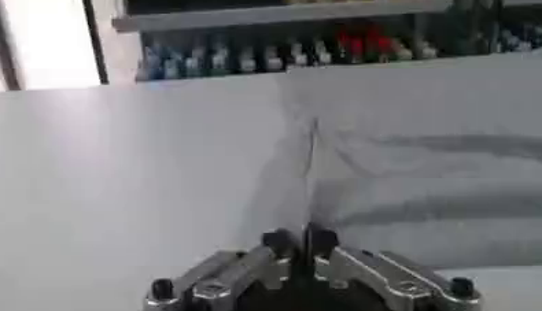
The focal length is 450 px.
foreground pick, the spot at (297, 130) vs the spot at (535, 243): the spot at (535, 243)
dist the spot at (297, 130) to the spot at (100, 222): 15.5 centimetres
depth at the spot at (233, 134): 34.5 centimetres
